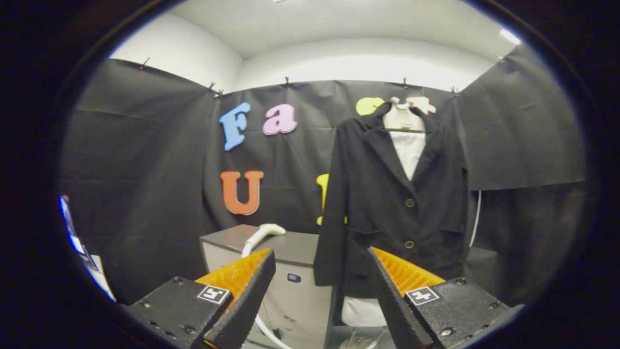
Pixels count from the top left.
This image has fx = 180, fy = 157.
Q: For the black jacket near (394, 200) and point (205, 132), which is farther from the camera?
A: I think point (205, 132).
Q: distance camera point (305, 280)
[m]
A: About 0.446 meters.
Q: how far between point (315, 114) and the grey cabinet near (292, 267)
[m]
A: Estimated: 0.938 meters.
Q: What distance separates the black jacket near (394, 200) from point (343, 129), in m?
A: The distance is about 0.292 meters.
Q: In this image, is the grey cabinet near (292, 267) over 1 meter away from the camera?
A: no
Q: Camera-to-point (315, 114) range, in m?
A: 1.037 meters or so.
